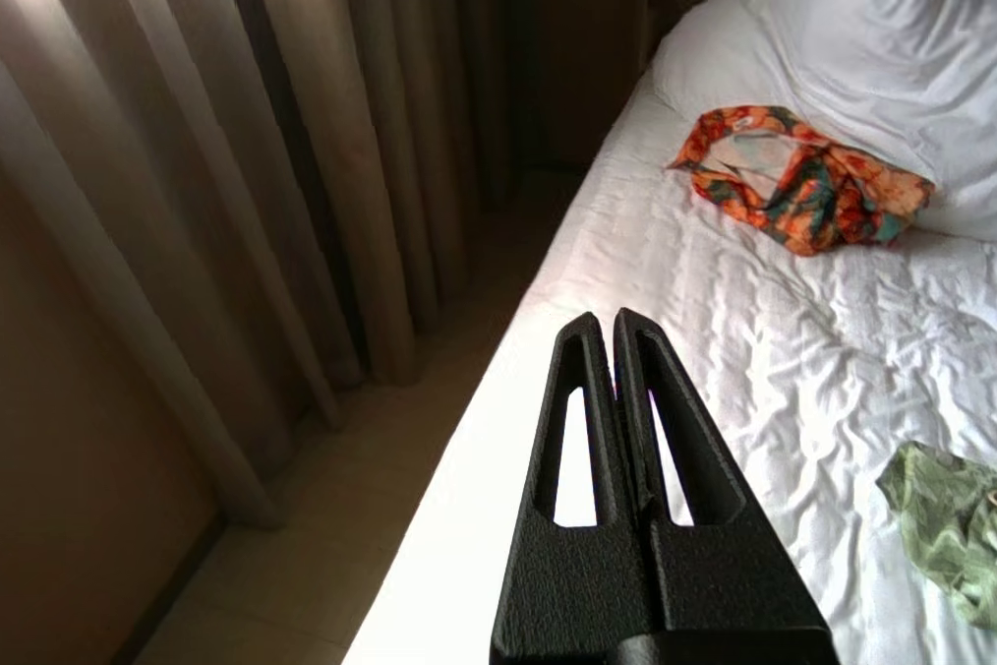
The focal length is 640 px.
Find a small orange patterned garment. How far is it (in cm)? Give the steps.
Pixel: (801, 185)
Opposite edges: (772, 236), (823, 135)
Span in pixels = sqrt((823 - 772)^2 + (236 - 135)^2) = 113 px
Actual span: about 19.3 cm
Distance from the camera = focal length * actual span / span in pixels = 640 * 19.3 / 113 = 109.3 cm
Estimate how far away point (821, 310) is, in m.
0.975
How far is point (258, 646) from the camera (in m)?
1.207
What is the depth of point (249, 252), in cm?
98.1
